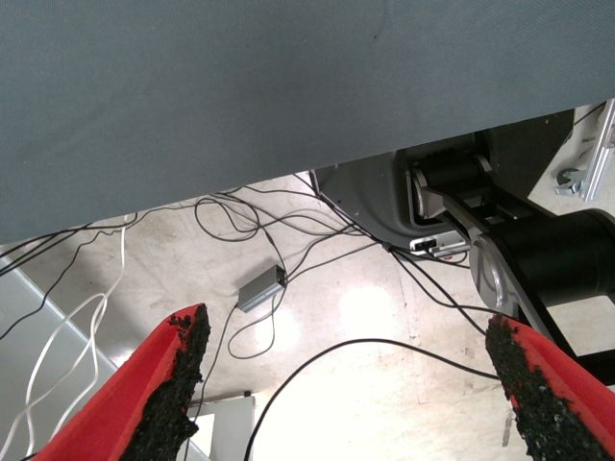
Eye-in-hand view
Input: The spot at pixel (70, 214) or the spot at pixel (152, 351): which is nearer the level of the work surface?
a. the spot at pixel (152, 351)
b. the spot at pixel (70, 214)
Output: b. the spot at pixel (70, 214)
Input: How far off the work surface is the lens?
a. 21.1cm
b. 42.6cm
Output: a. 21.1cm
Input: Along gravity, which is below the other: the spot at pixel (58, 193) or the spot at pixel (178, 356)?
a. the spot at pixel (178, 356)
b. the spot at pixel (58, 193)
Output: b. the spot at pixel (58, 193)
